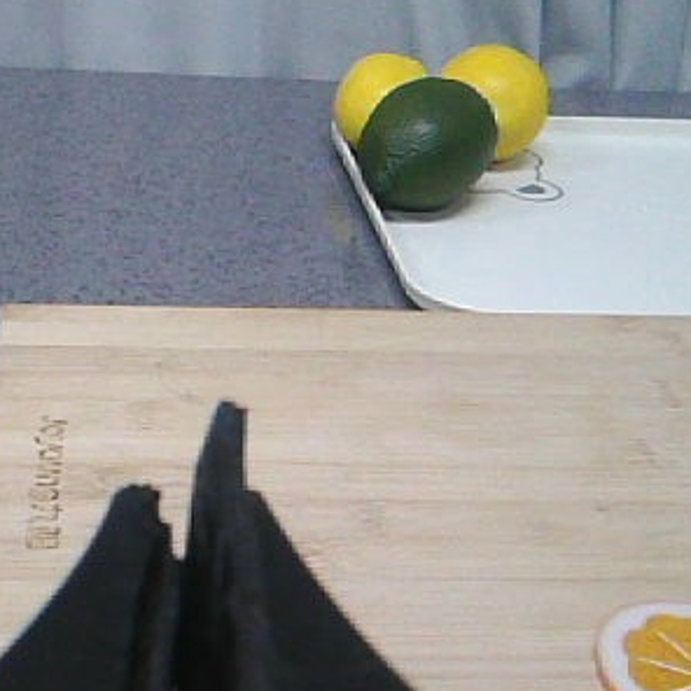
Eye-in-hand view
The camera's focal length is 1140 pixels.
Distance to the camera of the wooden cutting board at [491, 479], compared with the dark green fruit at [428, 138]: closer.
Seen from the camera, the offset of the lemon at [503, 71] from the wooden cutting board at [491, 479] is 0.076m to the right, 0.194m up and 0.272m forward.
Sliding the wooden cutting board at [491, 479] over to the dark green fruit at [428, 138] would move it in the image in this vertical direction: up.
